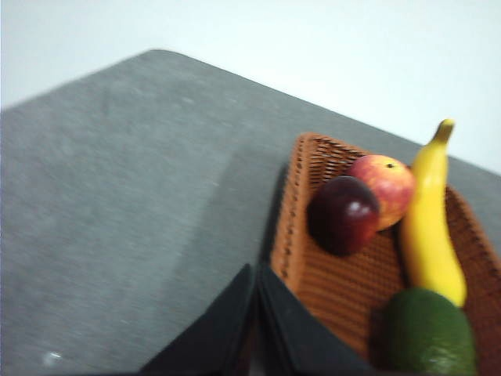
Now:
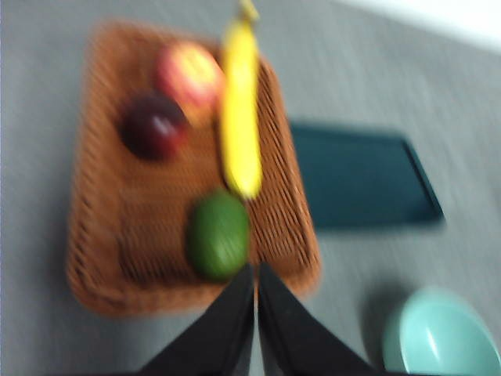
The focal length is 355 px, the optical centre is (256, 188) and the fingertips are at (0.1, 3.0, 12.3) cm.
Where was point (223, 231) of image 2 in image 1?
[438, 331]
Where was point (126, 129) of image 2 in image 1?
[313, 217]
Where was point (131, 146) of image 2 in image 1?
[315, 235]
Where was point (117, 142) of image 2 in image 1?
[304, 228]
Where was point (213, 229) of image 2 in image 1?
[419, 329]
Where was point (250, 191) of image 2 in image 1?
[455, 301]
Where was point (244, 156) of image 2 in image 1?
[443, 263]
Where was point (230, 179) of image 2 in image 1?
[426, 286]
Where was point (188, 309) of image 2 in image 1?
out of view
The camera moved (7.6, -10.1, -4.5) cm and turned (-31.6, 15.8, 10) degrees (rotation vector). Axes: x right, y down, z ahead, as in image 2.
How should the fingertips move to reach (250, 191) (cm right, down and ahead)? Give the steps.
Match in image 1: (455, 301)
Lens distortion: small
Corrected for the turn = (455, 301) rotated by (31.6, -15.8, -10) degrees = (338, 73)
Parallax in y = 73 - 191 = -118 px
Pixels from centre = 73 - 188 = -115 px
Depth = (focal length * move down - pixels from centre * move ahead) / parallax = (355 * (-10.1) - (-115) * (-4.5)) / (-118) = (-3585.5 - 517.5) / (-118) = -4103 / (-118) = 34.8 cm
Right of the camera = (x - centre x) * depth / focal length = (250 - 256) * 34.8 / 355 = -0.6 cm
Down from the camera = (y - centre y) * depth / focal length = (191 - 188) * 34.8 / 355 = 0.3 cm
From the fingertips = (right, down, depth) - fingertips = (-0.6, 0.3, 34.8) - (0.1, 3.0, 12.3) = (-0.7, -2.7, 22.5) cm
Between the fingers? no
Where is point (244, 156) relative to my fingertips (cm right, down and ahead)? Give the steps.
Match in image 1: (443, 263)
Lens distortion: small
Corrected for the turn = (443, 263) rotated by (31.6, -15.8, -10) degrees = (329, 38)
Parallax in y = 38 - 156 = -118 px
Pixels from centre = 38 - 188 = -150 px
Depth = (focal length * move down - pixels from centre * move ahead) / parallax = (355 * (-10.1) - (-150) * (-4.5)) / (-118) = (-3585.5 - 675) / (-118) = -4260.5 / (-118) = 36.1 cm
Right of the camera = (x - centre x) * depth / focal length = (244 - 256) * 36.1 / 355 = -1.2 cm
Down from the camera = (y - centre y) * depth / focal length = (156 - 188) * 36.1 / 355 = -3.3 cm
From the fingertips = (right, down, depth) - fingertips = (-1.2, -3.3, 36.1) - (0.1, 3.0, 12.3) = (-1.3, -6.3, 23.8) cm
Between the fingers? no
